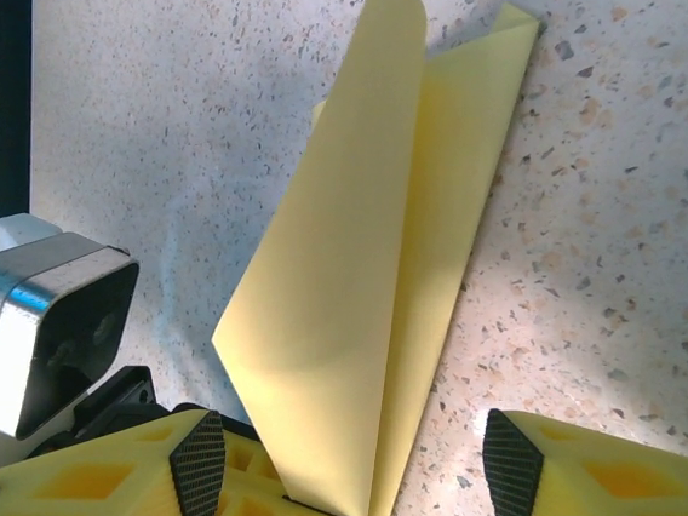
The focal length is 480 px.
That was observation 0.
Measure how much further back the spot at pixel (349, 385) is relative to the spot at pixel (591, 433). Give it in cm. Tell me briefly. Just about 4.2 cm.
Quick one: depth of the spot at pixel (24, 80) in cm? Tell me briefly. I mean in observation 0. Looks like 59.2 cm.
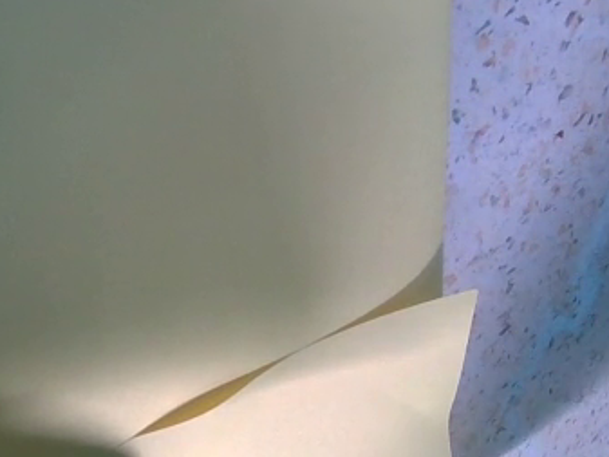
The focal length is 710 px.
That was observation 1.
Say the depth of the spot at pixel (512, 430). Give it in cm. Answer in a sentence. The camera is 17.4 cm from the spot at pixel (512, 430).
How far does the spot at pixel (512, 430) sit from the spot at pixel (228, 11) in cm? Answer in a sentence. They're about 13.9 cm apart.
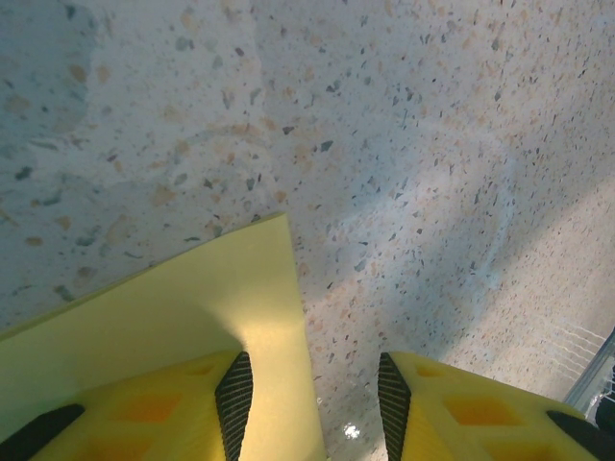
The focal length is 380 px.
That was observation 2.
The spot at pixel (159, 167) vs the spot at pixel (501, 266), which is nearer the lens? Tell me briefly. Looks like the spot at pixel (159, 167).
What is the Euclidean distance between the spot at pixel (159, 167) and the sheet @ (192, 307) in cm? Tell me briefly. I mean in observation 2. Around 3.0 cm.
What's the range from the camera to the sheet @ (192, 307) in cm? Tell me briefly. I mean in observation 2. Around 7.8 cm.
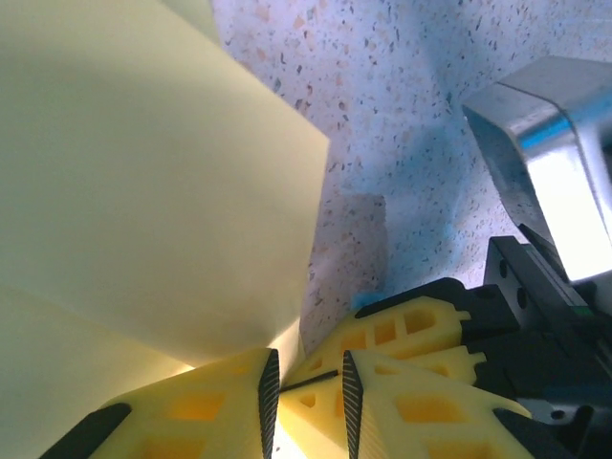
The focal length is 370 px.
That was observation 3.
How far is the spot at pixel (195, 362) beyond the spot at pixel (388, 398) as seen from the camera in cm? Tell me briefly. Estimated 2.8 cm.
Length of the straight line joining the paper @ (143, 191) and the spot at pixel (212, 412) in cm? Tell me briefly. roughly 4.5 cm
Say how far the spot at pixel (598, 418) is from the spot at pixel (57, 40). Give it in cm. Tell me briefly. Roughly 12.8 cm.
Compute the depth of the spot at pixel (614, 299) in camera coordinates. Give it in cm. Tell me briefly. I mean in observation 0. Close to 10.1 cm.
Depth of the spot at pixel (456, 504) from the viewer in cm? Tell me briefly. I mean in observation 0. 13.3 cm from the camera.
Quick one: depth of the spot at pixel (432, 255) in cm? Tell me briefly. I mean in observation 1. Looks like 11.4 cm.
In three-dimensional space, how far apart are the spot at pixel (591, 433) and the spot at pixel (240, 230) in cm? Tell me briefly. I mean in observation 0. Somewhere around 16.7 cm.
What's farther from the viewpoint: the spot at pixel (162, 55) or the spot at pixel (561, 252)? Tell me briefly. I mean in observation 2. The spot at pixel (561, 252), I'd say.
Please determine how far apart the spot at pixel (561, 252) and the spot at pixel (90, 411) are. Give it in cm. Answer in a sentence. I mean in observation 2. They're about 26.2 cm apart.
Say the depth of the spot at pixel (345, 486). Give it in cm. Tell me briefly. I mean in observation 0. 13.3 cm or so.
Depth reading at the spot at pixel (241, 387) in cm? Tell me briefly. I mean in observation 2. Close to 8.8 cm.
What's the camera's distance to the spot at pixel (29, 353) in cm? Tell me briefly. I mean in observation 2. Roughly 6.2 cm.
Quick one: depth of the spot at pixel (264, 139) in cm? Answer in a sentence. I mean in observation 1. I'd say 8.0 cm.
